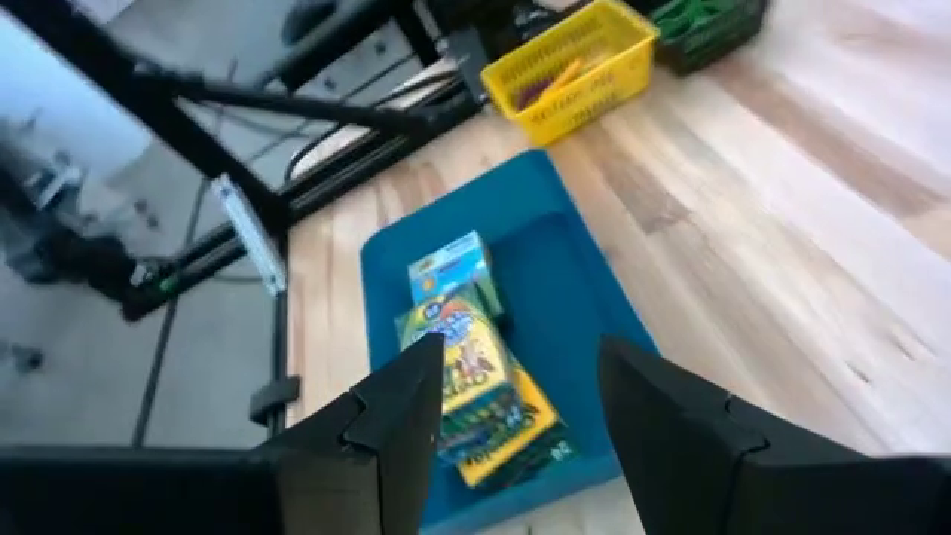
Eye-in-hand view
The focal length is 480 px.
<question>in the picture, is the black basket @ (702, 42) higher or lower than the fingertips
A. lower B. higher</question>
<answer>B</answer>
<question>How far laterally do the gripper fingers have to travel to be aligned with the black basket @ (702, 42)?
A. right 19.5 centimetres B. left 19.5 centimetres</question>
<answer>A</answer>
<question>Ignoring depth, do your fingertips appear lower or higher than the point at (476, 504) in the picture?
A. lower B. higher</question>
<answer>B</answer>
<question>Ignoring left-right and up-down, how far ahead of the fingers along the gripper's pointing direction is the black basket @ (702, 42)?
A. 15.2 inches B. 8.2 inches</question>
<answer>A</answer>
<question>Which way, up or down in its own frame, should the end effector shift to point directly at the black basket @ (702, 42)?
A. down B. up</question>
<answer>B</answer>
